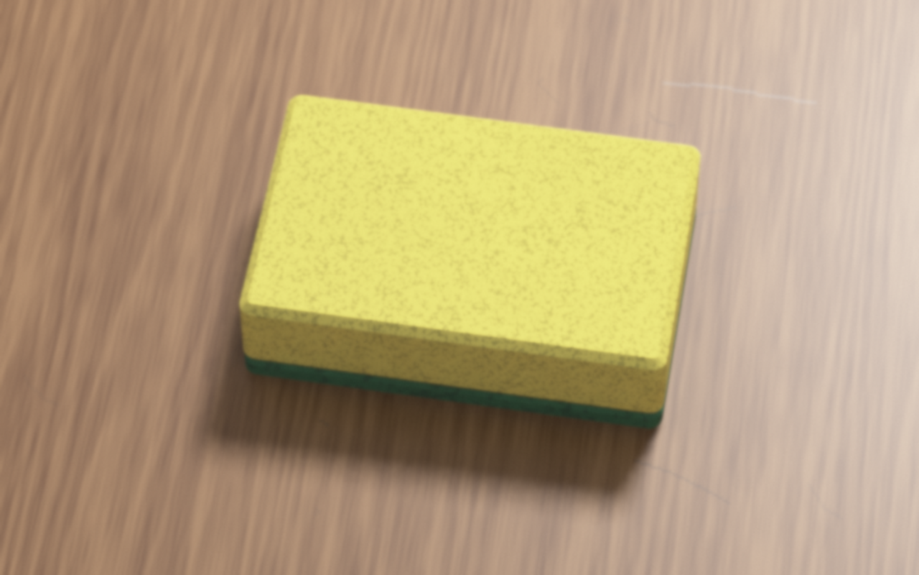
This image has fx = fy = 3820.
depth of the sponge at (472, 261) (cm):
91.0
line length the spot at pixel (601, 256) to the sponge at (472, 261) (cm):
3.1
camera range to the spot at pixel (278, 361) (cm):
91.8
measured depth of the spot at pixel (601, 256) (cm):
91.0
